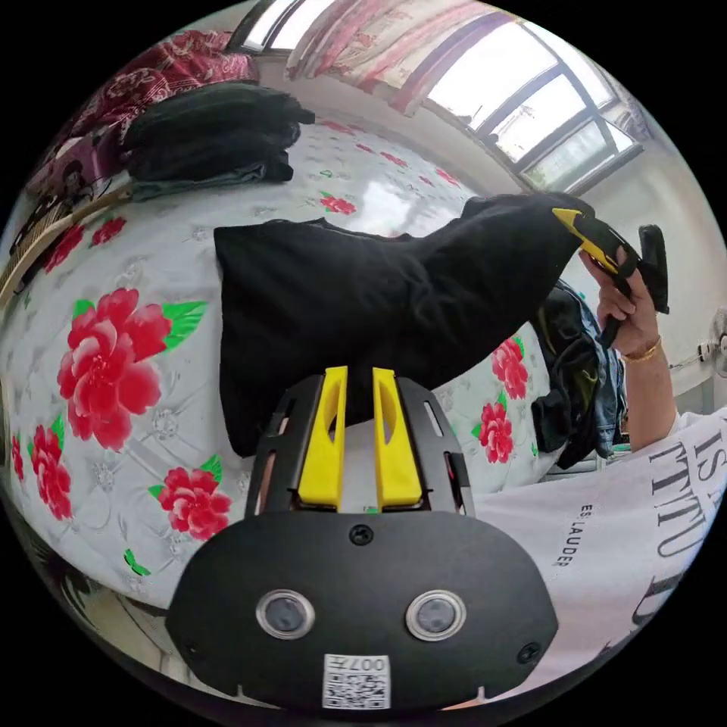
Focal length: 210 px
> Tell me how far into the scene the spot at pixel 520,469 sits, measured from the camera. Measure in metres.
Estimated at 0.406 m.
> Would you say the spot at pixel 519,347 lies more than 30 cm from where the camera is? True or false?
True
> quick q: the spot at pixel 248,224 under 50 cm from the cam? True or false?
True
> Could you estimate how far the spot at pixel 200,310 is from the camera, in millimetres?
It's 221 mm away.
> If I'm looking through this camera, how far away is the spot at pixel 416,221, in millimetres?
The spot at pixel 416,221 sits about 549 mm away.
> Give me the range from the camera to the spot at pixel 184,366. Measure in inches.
Maybe 7.7 in.
